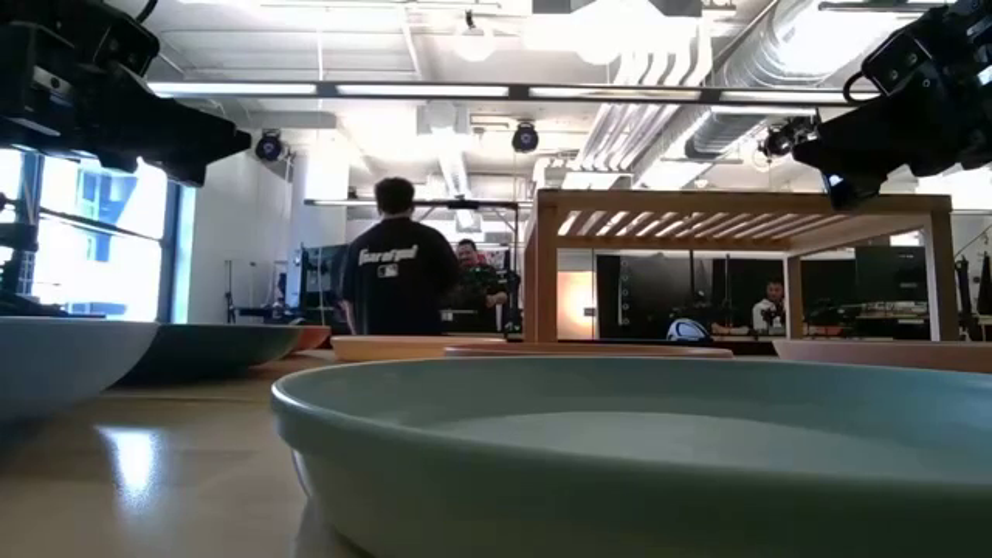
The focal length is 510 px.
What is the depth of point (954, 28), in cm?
35.5
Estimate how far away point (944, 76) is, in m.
0.33
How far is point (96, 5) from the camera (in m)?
0.35
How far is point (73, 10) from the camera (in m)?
0.35
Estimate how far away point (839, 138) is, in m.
0.35
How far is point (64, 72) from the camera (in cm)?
34.2
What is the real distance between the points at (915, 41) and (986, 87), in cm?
7.4
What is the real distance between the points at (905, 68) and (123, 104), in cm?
57.0
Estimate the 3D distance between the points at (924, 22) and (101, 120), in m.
0.58
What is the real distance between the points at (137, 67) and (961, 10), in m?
0.61
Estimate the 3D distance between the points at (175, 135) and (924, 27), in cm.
54.4
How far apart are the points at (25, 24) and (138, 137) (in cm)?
7.9
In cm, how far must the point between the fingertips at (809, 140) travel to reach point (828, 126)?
1.6
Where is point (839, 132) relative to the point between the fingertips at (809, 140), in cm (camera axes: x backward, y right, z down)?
1.7, 1.0, -0.1
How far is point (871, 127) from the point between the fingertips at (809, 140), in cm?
3.7
